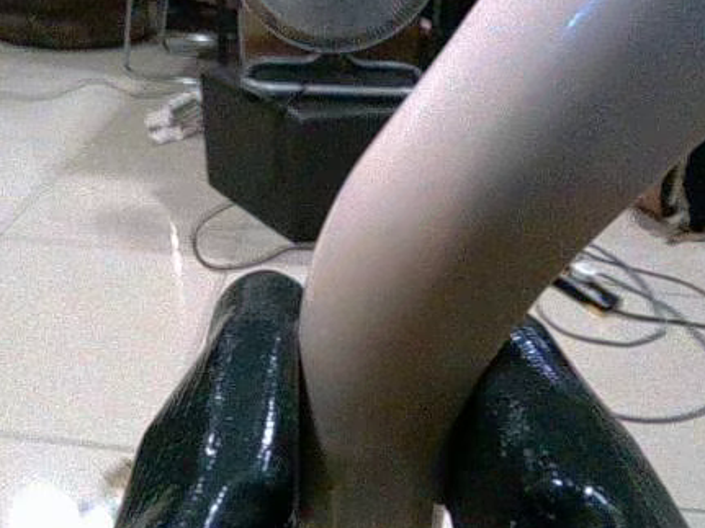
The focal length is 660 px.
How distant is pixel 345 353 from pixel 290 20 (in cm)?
130.3

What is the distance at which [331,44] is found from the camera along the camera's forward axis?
1.29m

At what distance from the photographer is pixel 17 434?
941 millimetres

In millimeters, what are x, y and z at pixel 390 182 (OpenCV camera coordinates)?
(3, -8, 62)

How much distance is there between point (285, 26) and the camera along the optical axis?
128.2 centimetres

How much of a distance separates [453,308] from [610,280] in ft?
4.55

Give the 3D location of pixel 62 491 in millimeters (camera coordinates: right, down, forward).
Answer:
(-389, 305, 873)

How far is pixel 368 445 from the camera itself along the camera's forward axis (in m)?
0.07

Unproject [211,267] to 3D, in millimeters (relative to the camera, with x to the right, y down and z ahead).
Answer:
(-280, 6, 1308)

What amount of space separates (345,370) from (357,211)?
1.6cm

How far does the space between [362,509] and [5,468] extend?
98.2 centimetres

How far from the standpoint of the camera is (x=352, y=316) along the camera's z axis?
0.06 meters

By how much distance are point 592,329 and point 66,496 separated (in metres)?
0.91

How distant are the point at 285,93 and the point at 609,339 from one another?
75.4 centimetres

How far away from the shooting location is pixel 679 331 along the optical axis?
4.052 ft

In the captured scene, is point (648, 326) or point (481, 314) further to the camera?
point (648, 326)

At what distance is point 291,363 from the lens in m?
0.07

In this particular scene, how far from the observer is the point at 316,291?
0.07 meters

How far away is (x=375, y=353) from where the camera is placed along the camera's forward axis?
0.207 ft
